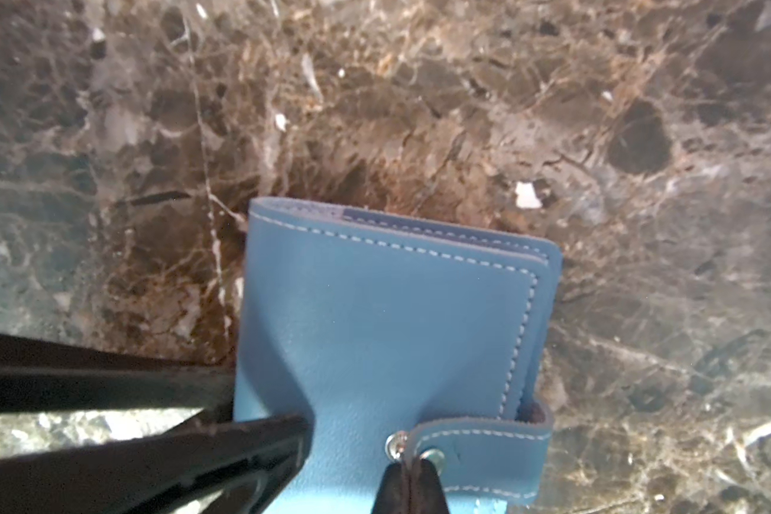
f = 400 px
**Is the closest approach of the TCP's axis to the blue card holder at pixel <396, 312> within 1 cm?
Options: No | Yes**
No

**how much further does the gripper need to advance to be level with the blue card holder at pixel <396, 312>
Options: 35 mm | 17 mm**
17 mm

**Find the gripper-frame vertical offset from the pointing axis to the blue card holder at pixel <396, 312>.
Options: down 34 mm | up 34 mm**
up 34 mm

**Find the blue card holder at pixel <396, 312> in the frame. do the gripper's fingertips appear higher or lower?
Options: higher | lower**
lower

